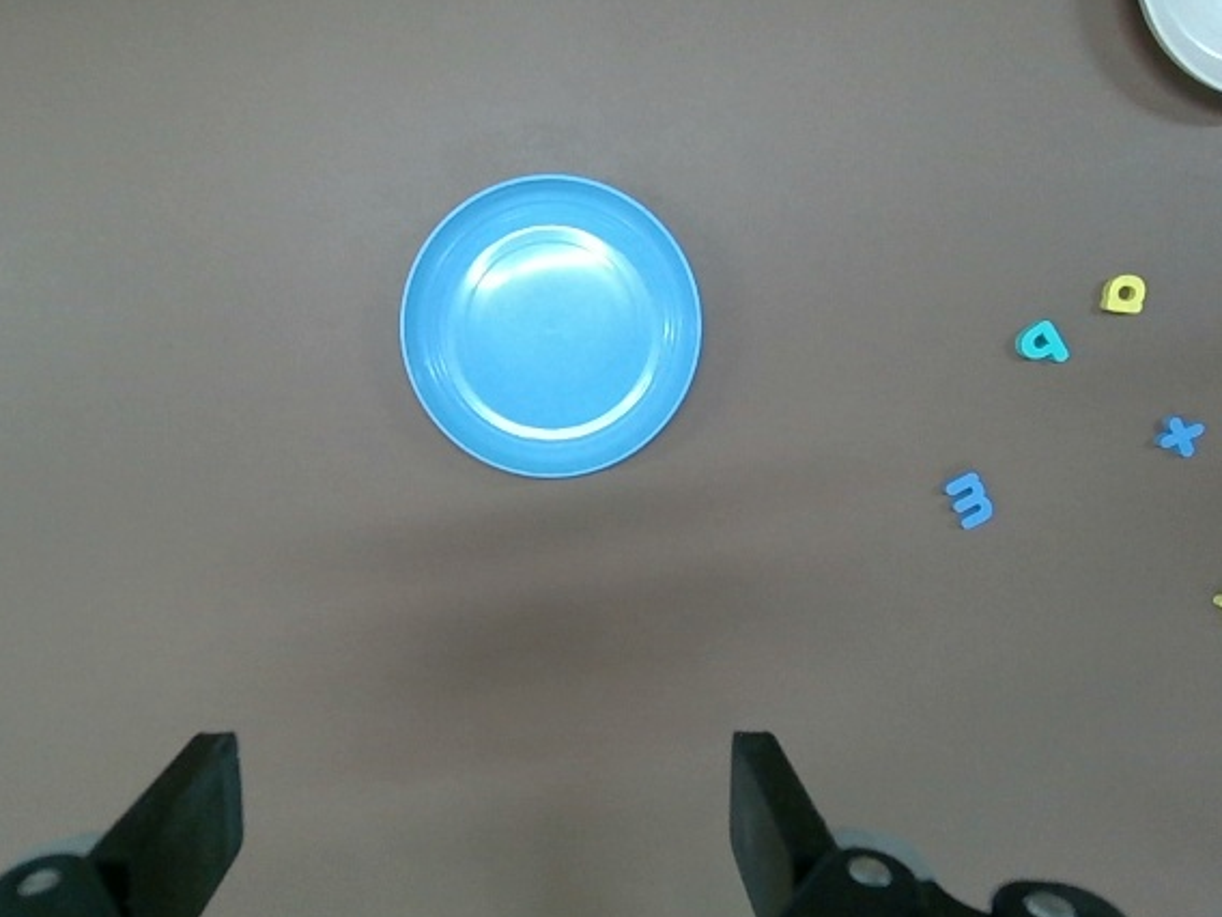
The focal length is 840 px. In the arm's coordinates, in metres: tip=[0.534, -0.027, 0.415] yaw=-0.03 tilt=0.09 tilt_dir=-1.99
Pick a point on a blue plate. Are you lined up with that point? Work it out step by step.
Blue plate: at (549, 313)
Spot straight below the gripper: (545, 425)
Error right in the picture ~ 0.005 m
Error up in the picture ~ 0.076 m
Picture right, in the arm's axes = (cos(yaw), sin(yaw)) = (cos(-0.03), sin(-0.03)) = (1.000, -0.030)
Picture up, in the arm's axes = (-sin(yaw), cos(yaw)) = (0.030, 1.000)
Move = error right * picture right + error up * picture up = 0.005 * (1.000, -0.030) + 0.076 * (0.030, 1.000) = (0.007, 0.076) m
New position = tip + move = (0.534, -0.027) + (0.007, 0.076) = (0.541, 0.049) m
Length of the move = sqrt(0.007**2 + 0.076**2) = 0.076 m
Lined up (within 0.02 m)? 0.076 >= 0.02, so no
